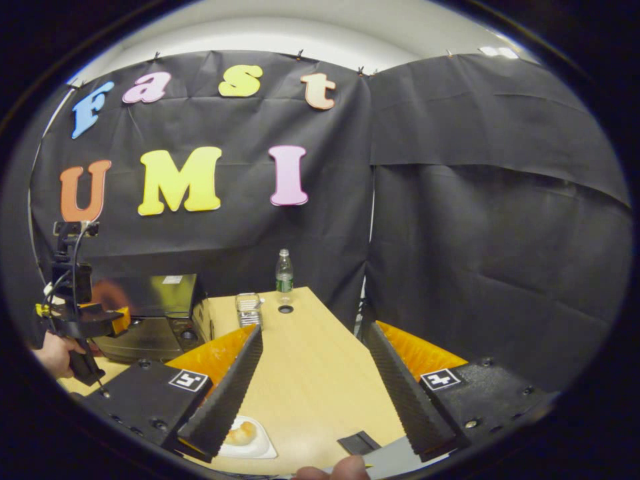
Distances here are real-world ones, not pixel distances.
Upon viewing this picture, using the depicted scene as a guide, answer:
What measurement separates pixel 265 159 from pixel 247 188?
0.532ft

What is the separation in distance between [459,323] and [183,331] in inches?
34.74

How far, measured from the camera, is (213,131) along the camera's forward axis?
69.9 centimetres

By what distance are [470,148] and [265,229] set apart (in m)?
0.899

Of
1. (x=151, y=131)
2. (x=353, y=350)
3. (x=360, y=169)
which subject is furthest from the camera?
(x=360, y=169)

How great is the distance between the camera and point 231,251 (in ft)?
2.719

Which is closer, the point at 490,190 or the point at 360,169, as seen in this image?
the point at 490,190

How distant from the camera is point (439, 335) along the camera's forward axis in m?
0.706

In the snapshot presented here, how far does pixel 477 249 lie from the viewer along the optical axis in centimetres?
58.7

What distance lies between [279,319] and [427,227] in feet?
2.225

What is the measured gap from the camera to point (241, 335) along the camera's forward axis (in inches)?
4.83

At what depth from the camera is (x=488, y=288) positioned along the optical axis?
21.26 inches

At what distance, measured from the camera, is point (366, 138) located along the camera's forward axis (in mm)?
995

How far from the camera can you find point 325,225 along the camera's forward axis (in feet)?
3.376

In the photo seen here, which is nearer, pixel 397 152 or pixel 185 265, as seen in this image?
pixel 185 265

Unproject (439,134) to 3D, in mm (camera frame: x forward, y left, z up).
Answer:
(656, -479, 481)

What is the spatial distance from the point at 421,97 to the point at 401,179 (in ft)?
1.579

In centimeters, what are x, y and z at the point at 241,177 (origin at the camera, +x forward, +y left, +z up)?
(80.3, 31.9, 29.2)

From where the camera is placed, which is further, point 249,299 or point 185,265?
point 185,265

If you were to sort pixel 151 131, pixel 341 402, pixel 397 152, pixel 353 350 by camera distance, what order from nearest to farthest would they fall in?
pixel 341 402
pixel 353 350
pixel 151 131
pixel 397 152

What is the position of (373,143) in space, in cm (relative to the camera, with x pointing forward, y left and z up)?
(101.3, -28.6, 58.4)

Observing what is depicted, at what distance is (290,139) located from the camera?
34.15 inches

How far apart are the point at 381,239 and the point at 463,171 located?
0.554m
